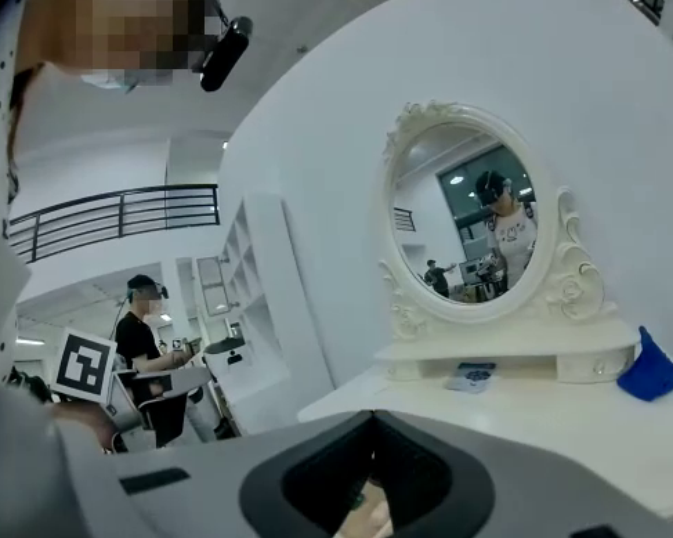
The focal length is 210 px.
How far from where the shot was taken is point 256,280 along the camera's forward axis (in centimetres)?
139.3

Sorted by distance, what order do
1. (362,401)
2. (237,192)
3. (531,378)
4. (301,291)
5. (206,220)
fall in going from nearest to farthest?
1. (531,378)
2. (362,401)
3. (301,291)
4. (237,192)
5. (206,220)

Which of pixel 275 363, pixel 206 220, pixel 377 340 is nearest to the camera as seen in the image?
pixel 377 340

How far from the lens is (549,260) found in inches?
13.53

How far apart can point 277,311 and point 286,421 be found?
0.630 metres

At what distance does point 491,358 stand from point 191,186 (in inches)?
183.37

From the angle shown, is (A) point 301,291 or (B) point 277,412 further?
(A) point 301,291

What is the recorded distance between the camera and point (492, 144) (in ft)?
1.461

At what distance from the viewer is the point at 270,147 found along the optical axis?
5.207 feet

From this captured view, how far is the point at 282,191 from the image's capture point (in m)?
1.447

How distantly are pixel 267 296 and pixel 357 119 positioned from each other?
998mm

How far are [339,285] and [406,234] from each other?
0.457 metres

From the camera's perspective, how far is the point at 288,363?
1.123m

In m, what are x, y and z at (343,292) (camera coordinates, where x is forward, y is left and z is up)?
(1.018, -0.032, -0.114)

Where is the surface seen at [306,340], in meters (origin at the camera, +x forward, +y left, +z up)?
(1.229, 0.194, -0.433)

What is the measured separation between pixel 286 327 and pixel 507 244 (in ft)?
3.721

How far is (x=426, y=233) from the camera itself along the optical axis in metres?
0.646

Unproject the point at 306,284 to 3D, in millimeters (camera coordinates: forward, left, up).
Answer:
(1315, 191, -93)

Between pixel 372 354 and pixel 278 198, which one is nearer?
pixel 372 354

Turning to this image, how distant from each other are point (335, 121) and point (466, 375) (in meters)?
1.188

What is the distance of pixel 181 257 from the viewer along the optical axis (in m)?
2.918

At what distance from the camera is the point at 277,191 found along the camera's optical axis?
1.520 meters

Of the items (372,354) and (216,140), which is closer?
(372,354)
